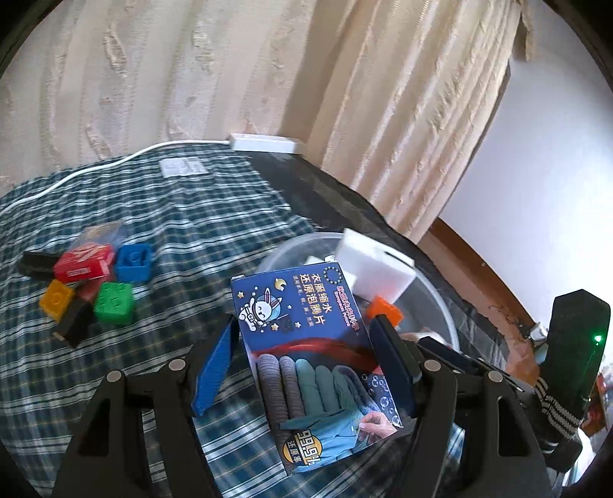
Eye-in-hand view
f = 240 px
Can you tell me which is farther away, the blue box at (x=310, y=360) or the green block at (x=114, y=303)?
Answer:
The green block
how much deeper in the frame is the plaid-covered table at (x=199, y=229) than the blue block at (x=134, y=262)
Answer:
8.5 cm
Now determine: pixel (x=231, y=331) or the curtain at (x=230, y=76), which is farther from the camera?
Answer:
The curtain at (x=230, y=76)
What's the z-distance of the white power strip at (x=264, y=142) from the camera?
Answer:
49.0 cm
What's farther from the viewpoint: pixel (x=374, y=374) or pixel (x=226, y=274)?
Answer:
Pixel (x=226, y=274)
